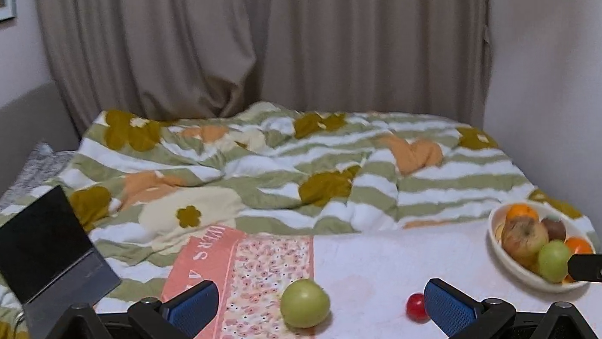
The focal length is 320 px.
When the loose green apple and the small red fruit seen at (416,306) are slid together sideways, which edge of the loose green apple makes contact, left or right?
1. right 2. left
1
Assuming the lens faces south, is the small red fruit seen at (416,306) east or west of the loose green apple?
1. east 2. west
2
